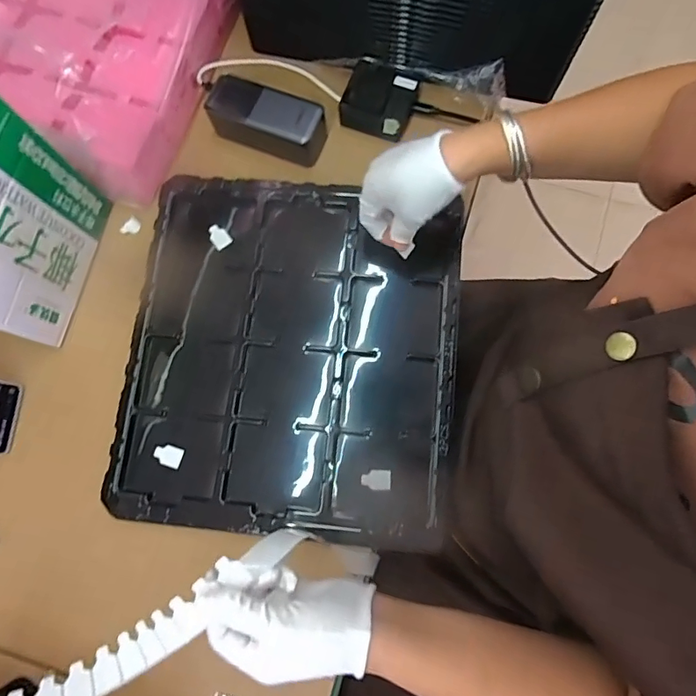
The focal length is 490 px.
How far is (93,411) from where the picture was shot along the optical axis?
53.2 centimetres

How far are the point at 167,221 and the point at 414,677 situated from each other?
1.617ft

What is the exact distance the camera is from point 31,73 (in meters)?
0.555

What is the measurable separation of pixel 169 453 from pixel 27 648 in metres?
0.229

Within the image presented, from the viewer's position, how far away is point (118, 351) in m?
0.539

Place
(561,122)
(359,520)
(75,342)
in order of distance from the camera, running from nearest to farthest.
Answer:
(561,122) < (359,520) < (75,342)

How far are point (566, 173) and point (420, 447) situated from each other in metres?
0.291

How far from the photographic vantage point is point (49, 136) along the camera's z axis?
48.9 centimetres

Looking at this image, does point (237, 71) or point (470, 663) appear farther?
point (237, 71)

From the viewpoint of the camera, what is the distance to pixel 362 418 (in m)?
0.504

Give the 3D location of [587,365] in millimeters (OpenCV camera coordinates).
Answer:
(148, 11, 305)

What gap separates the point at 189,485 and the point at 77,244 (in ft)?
0.937

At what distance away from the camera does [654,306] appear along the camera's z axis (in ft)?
0.927

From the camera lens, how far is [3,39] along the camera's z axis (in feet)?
1.873

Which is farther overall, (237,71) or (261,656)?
(237,71)

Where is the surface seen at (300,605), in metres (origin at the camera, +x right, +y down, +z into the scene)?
(-0.033, 0.180, 0.344)

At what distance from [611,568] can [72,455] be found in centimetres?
50.5

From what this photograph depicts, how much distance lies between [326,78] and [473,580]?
0.606 m

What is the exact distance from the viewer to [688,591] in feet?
0.813

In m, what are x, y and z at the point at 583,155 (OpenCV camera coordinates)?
(0.203, -0.165, 0.425)

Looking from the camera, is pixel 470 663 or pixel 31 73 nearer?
pixel 470 663

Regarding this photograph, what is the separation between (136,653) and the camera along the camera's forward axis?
36.1 cm

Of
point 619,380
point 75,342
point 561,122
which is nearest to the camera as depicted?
point 619,380
